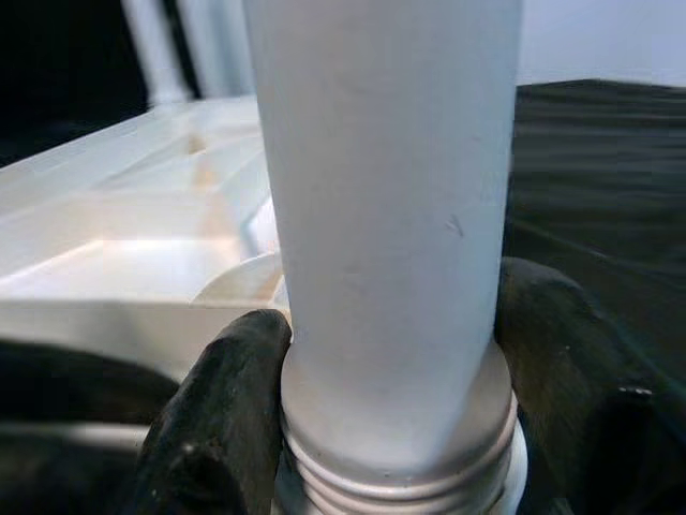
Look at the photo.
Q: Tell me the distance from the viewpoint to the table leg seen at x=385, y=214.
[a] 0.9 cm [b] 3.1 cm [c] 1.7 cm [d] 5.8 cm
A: d
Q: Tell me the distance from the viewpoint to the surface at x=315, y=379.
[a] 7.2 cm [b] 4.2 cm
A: a
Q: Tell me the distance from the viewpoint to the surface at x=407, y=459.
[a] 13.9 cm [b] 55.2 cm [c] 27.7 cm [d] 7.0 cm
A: d
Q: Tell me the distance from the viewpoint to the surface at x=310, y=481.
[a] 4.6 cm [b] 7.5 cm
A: b
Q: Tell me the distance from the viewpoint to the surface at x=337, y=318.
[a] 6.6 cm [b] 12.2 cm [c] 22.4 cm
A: a
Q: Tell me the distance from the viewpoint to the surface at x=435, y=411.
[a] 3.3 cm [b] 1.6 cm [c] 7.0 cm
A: c
